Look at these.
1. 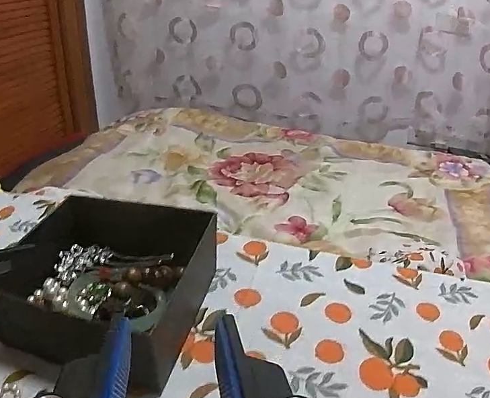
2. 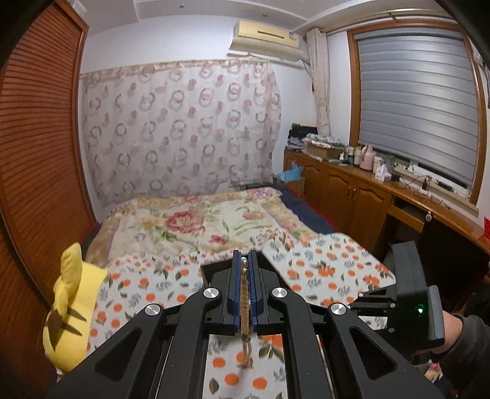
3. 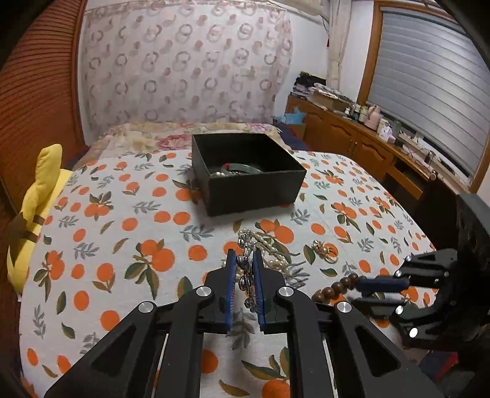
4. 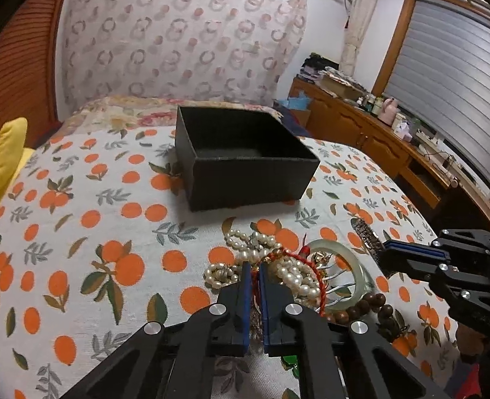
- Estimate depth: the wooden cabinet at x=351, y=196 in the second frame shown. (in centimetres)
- Roughly 146.4 centimetres
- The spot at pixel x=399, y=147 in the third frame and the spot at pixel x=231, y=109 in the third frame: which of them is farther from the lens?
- The spot at pixel x=231, y=109 in the third frame
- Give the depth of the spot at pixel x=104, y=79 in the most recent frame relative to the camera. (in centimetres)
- Roughly 137.8 centimetres
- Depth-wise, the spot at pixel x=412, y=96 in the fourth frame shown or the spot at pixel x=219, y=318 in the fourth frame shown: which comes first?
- The spot at pixel x=219, y=318 in the fourth frame shown
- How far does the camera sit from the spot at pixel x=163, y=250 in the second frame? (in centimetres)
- Roughly 87.5 centimetres
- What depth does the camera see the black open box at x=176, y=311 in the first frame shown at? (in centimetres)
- Roughly 23.6 centimetres
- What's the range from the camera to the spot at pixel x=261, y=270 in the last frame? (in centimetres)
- Roughly 11.0 centimetres
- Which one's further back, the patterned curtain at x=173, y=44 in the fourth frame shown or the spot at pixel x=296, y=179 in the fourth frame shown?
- The patterned curtain at x=173, y=44 in the fourth frame shown
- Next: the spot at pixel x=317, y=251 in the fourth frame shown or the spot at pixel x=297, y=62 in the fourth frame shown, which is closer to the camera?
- The spot at pixel x=317, y=251 in the fourth frame shown
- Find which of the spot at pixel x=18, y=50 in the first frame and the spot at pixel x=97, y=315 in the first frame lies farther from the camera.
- The spot at pixel x=18, y=50 in the first frame
